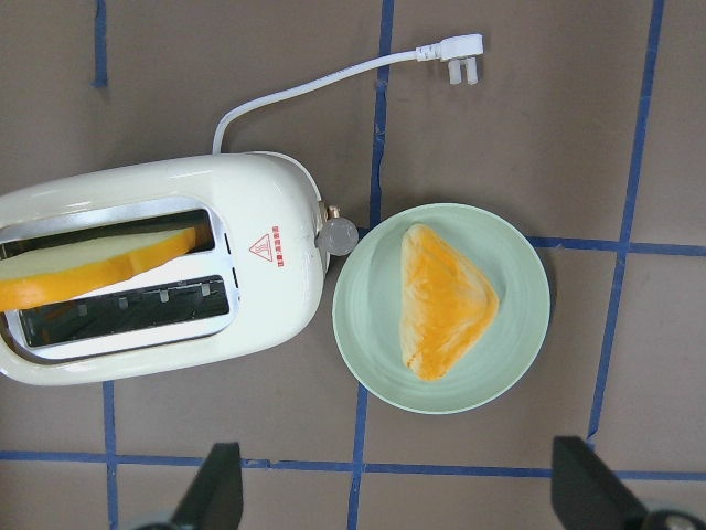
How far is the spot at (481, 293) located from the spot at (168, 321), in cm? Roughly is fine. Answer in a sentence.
The real-world distance between the spot at (481, 293) and the spot at (168, 321) is approximately 26 centimeters.
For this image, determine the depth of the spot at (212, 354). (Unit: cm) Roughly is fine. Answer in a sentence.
Measured from the camera, the spot at (212, 354) is 32 centimeters away.
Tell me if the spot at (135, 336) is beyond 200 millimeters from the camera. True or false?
true
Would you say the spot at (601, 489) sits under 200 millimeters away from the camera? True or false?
true
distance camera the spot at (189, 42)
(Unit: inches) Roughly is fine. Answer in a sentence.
The camera is separated from the spot at (189, 42) by 17 inches.
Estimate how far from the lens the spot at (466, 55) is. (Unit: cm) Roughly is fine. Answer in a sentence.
The range from the camera to the spot at (466, 55) is 43 centimeters.
